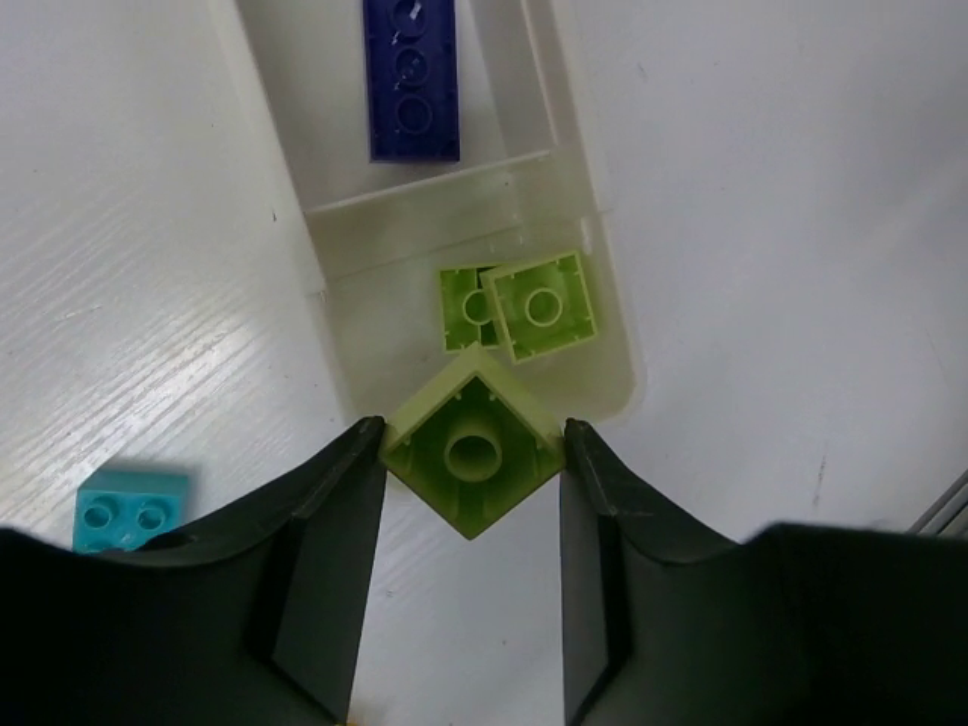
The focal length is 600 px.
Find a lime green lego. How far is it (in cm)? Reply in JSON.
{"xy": [472, 442], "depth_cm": 14.9}
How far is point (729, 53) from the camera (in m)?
0.255
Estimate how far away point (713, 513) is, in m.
0.296
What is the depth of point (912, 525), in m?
0.340
